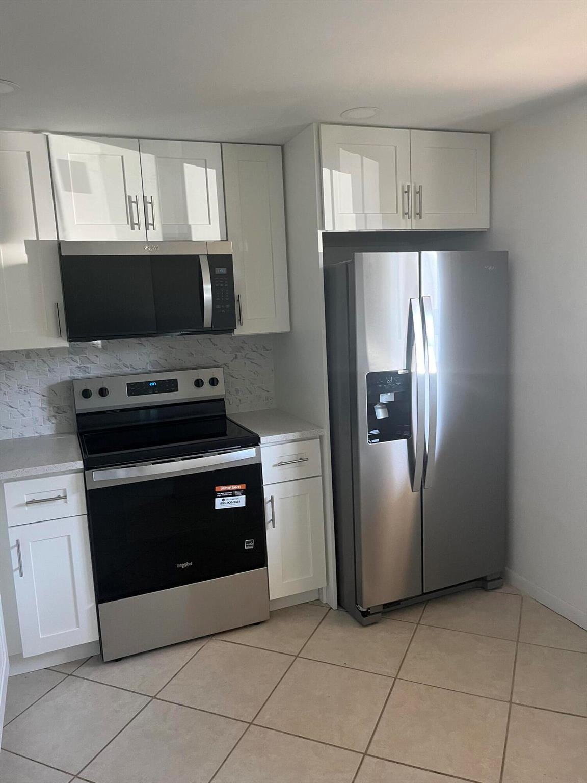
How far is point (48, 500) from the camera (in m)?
2.361
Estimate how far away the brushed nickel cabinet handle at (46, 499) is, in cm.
236.8
